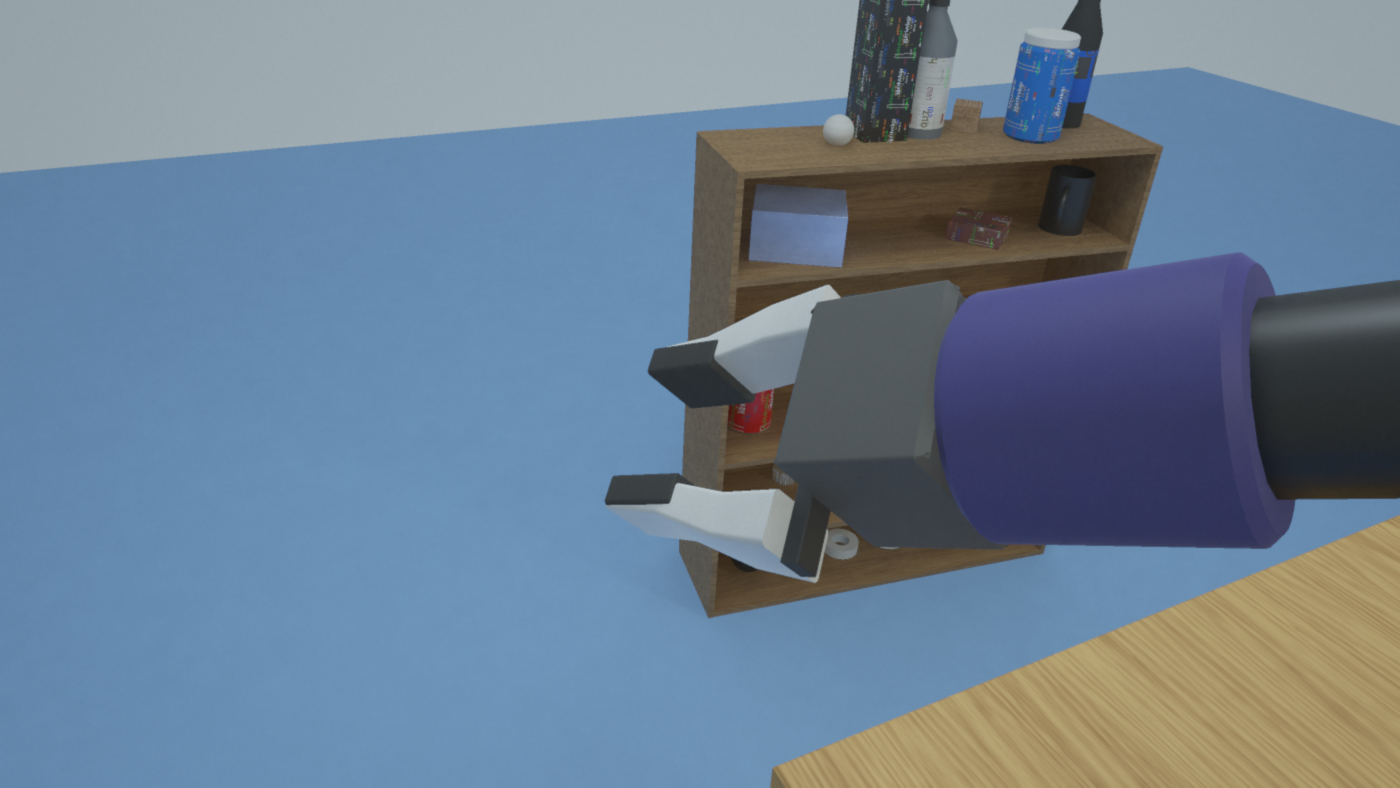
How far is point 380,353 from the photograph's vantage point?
94.03 inches

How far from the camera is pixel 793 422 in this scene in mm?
258

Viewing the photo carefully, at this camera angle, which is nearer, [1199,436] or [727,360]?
[1199,436]

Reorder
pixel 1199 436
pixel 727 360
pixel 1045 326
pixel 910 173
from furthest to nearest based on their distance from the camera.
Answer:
pixel 910 173 → pixel 727 360 → pixel 1045 326 → pixel 1199 436

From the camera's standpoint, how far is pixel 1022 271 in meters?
1.711

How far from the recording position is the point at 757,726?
147.0cm

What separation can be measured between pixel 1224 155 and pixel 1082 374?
4.617 meters

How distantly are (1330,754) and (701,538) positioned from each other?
0.450 metres

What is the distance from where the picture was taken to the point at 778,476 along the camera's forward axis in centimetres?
172.0

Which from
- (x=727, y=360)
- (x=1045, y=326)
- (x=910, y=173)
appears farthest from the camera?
(x=910, y=173)

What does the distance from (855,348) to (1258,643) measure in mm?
494

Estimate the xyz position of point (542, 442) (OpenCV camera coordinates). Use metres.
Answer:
(-0.339, 0.104, 2.091)

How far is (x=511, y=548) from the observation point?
5.881 ft

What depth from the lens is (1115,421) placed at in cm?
20.4

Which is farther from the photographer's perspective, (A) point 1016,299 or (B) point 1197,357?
(A) point 1016,299

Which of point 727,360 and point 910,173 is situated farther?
point 910,173

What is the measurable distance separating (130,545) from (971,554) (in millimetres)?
1537

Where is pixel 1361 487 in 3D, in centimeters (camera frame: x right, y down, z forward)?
(13.3, 1.9, 19.5)

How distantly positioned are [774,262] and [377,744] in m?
0.905

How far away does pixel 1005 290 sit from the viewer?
9.54 inches

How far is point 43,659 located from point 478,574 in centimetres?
67.3

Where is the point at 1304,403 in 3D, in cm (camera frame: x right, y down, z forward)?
(11.9, 0.2, 19.1)

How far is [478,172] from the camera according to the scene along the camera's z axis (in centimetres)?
355.6
